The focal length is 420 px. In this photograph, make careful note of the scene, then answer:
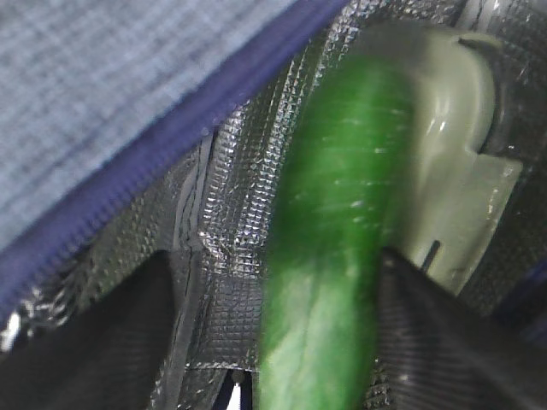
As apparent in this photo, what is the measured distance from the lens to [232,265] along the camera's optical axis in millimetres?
274

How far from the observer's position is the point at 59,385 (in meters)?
0.061

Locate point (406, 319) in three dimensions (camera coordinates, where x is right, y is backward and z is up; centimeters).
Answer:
(2.9, -9.4, -2.9)

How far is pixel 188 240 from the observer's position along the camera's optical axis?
10.43 inches

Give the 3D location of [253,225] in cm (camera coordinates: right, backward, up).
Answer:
(-1.4, -27.1, -2.4)

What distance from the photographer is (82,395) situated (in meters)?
0.064

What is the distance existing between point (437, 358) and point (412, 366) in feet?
0.048

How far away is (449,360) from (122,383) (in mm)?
61

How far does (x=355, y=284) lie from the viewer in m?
0.104

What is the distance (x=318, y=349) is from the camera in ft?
0.343

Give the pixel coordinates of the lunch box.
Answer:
(453, 145)

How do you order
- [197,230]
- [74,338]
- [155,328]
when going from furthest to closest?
[197,230] > [155,328] > [74,338]

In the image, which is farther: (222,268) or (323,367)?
(222,268)

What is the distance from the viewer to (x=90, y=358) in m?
0.069

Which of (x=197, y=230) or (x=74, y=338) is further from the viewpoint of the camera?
(x=197, y=230)

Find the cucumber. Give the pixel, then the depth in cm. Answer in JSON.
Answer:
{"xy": [329, 257], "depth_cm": 10.4}

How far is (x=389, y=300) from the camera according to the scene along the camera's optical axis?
0.338ft

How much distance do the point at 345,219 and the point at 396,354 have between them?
34 mm

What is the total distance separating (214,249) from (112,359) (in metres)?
0.196
